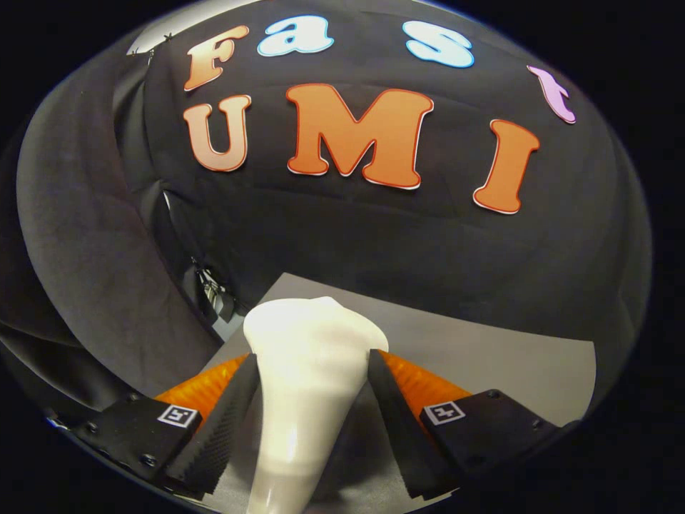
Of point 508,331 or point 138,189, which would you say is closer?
point 508,331

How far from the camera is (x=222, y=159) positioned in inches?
23.44

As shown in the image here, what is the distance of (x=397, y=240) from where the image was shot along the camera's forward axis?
723mm

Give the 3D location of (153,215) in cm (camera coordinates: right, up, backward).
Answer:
(-81.0, 21.9, -75.5)

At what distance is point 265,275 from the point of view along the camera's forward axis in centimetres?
96.6

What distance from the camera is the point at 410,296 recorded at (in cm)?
87.4

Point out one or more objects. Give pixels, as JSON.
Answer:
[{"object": "white garment steamer", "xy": [309, 371]}]

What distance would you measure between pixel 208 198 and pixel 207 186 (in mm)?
57

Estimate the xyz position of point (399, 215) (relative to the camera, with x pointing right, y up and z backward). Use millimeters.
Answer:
(169, 139, -670)

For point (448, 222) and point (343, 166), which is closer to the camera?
point (343, 166)

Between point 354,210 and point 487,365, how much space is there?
575 mm

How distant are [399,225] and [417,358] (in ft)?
1.826

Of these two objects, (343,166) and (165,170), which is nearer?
(343,166)

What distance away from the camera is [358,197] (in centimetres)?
64.1

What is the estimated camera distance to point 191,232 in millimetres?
904

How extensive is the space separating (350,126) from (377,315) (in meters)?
0.524

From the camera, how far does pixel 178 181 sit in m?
0.702

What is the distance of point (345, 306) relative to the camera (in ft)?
0.759
